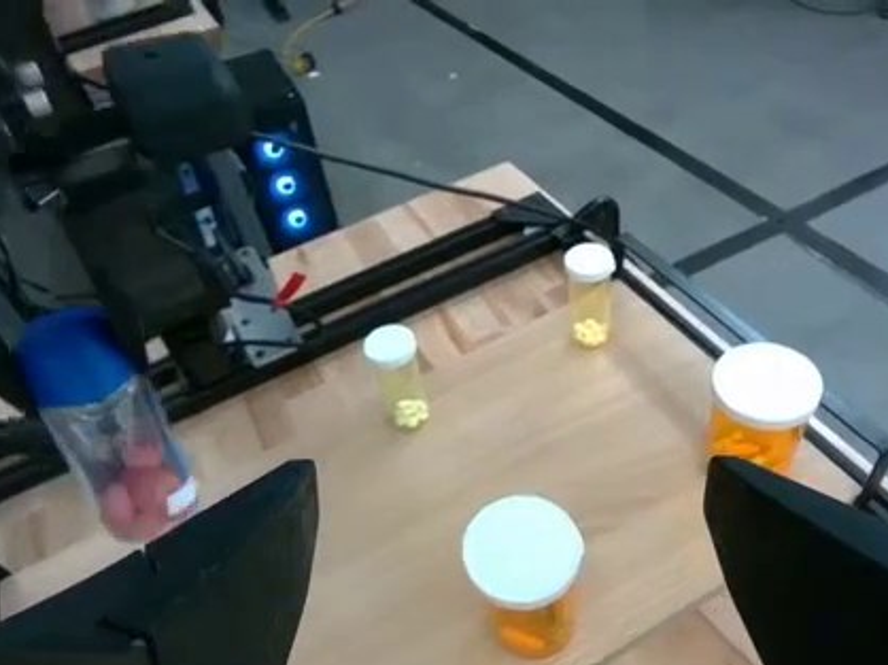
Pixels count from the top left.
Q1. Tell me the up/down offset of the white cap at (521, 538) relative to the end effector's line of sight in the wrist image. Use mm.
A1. down: 95 mm

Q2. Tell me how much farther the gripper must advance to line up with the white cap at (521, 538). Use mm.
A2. 130 mm

